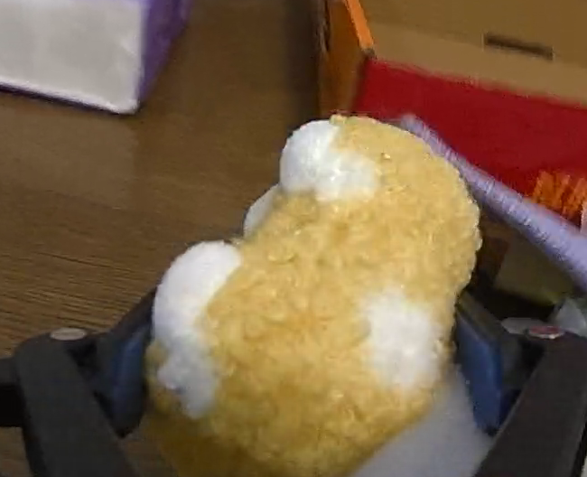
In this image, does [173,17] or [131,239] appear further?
[173,17]

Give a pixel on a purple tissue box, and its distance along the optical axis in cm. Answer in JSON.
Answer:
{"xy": [69, 9], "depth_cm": 28.1}

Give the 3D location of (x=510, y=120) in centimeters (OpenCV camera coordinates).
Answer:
(8.9, -4.7, 26.3)

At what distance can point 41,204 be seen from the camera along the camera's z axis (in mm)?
260

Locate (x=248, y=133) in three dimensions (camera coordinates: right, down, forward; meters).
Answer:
(-0.022, -0.051, 0.326)

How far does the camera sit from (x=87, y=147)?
0.293 m

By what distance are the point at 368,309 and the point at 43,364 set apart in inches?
2.23

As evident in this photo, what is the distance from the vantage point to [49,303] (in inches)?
8.84

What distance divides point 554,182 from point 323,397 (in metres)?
0.212

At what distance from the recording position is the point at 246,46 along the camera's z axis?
0.401 m

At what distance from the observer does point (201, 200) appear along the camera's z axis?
28.3cm

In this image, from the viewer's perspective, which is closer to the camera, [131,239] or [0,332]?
[0,332]

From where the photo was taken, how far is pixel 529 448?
0.073m

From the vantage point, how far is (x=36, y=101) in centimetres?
31.2

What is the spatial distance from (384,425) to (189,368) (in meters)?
0.035

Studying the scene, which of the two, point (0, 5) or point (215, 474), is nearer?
point (215, 474)

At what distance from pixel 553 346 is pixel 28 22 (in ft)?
0.892

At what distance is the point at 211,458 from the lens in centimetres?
11.8
